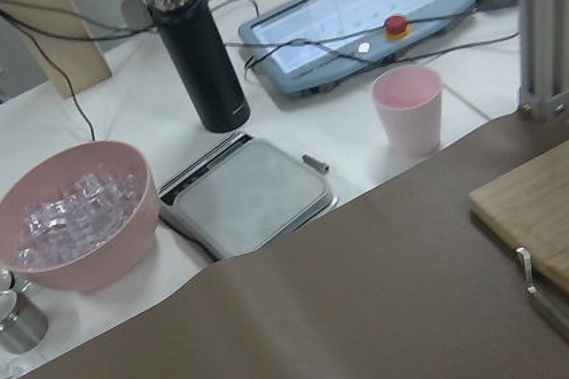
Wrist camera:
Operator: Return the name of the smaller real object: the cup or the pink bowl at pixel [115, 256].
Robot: The cup
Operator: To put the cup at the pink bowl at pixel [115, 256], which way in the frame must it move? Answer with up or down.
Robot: Down
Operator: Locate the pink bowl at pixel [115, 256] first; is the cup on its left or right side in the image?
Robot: Right
